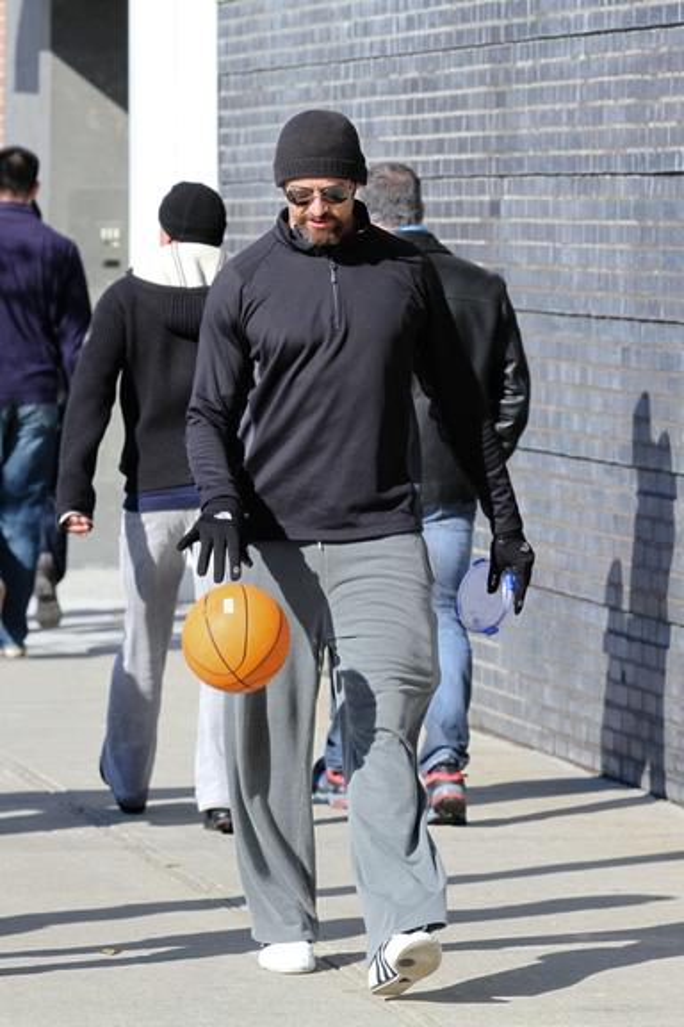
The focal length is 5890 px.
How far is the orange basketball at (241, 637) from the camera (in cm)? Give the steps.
Edges: (237, 581), (236, 693)
Real size ≈ 24.3 cm
Size in the image = sqrt((237 - 236)^2 + (693 - 581)^2) = 112 px
Depth = focal length * real size / size in the image = 5890 * 24.3 / 112 = 1277.9 cm
